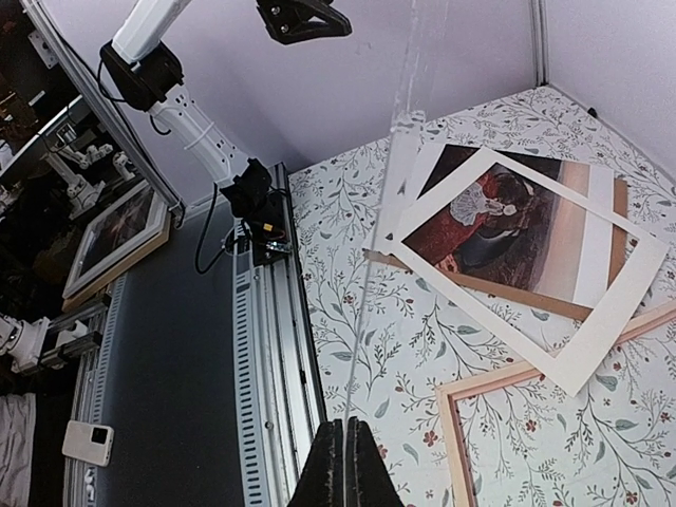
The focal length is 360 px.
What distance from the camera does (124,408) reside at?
547 mm

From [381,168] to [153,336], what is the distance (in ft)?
1.890

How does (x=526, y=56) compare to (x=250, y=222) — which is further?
(x=526, y=56)

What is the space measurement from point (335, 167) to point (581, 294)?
55.6 centimetres

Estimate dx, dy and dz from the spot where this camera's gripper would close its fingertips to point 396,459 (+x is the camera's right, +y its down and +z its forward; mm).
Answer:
(67, 197, 286)

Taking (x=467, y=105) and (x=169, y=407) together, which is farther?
(x=467, y=105)

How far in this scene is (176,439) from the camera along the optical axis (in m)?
0.478

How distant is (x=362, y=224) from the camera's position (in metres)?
0.643

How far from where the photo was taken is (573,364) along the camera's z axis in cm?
37.0

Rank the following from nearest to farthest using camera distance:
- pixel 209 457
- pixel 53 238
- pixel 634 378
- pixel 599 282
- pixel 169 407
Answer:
pixel 634 378, pixel 599 282, pixel 209 457, pixel 169 407, pixel 53 238

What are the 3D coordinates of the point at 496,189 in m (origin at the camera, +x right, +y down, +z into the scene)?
(0.276, -0.109, 0.586)

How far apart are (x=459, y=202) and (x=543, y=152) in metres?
0.218

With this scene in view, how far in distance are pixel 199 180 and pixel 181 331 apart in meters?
0.401

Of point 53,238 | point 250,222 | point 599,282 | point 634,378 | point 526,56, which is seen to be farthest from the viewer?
point 53,238

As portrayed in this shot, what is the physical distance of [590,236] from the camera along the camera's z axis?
1.523ft

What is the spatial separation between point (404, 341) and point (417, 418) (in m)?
0.111

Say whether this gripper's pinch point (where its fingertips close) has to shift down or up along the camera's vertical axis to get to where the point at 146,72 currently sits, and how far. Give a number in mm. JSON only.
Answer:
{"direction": "up", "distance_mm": 319}

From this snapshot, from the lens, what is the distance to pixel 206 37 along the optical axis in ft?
1.977

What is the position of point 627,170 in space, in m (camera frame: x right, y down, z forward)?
(0.538, -0.151, 0.512)

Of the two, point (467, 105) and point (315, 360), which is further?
point (467, 105)

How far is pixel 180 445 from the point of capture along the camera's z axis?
47.0 cm

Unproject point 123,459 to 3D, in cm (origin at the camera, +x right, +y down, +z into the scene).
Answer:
(-37.7, 36.2, 47.5)

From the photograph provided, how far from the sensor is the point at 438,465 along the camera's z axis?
358 millimetres

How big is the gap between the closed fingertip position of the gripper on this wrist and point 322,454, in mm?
22

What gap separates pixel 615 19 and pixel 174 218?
1102mm

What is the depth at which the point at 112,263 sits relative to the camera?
81.4 centimetres

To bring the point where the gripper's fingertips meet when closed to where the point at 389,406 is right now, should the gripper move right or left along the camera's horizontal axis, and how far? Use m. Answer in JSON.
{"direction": "right", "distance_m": 0.061}
